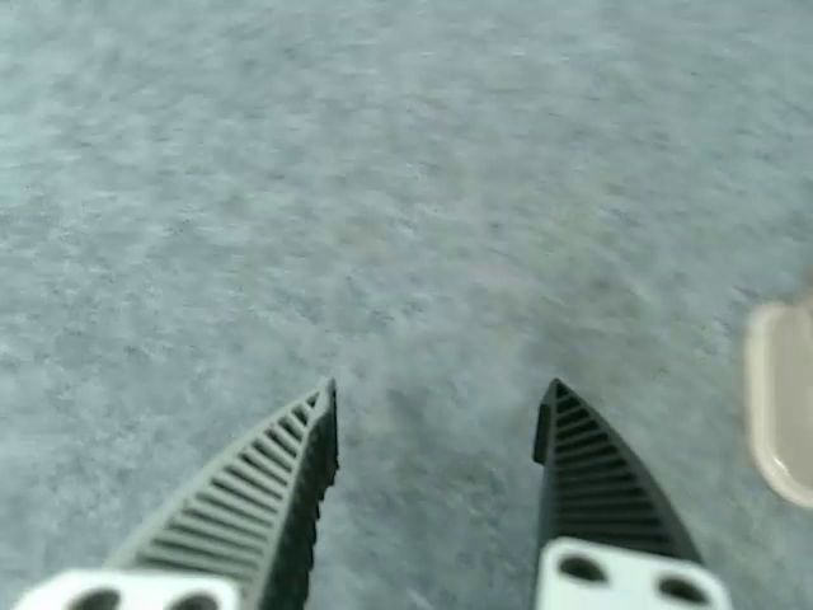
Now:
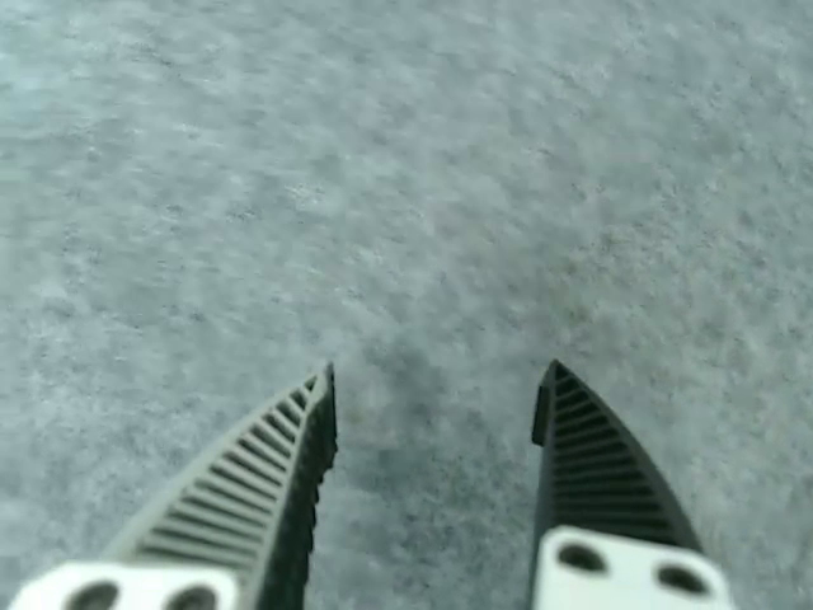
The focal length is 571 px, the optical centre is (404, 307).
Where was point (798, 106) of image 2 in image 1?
[651, 79]
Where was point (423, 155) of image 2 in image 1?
[318, 177]
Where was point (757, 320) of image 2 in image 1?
[645, 267]
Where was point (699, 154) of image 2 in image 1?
[567, 135]
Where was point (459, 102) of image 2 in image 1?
[344, 127]
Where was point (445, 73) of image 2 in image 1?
[328, 105]
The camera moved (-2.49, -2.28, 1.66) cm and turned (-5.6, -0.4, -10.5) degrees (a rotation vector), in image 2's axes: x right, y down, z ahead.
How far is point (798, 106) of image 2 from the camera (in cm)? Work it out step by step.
Same point in image 1: (651, 79)
Lens distortion: small
Without the rotation = (651, 79) rotated by (5.6, 0.4, 10.5) degrees = (710, 63)
Shift in x = 710 - 798 = -88 px
Pixels from centre = 710 - 404 = 306 px
Depth = (focal length * move right - pixels from centre * move ahead) / shift = (571 * (-2.49) - 306 * 1.66) / (-88) = (-1421.79 - 507.96) / (-88) = -1929.75 / (-88) = 21.9 cm
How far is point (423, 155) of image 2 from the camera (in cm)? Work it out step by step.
Same point in image 1: (318, 177)
Lens distortion: small
Without the rotation = (318, 177) rotated by (5.6, 0.4, 10.5) degrees = (351, 104)
Shift in x = 351 - 423 = -72 px
Pixels from centre = 351 - 404 = -53 px
Depth = (focal length * move right - pixels from centre * move ahead) / shift = (571 * (-2.49) - (-53) * 1.66) / (-72) = (-1421.79 - (-87.98)) / (-72) = -1333.81 / (-72) = 18.5 cm
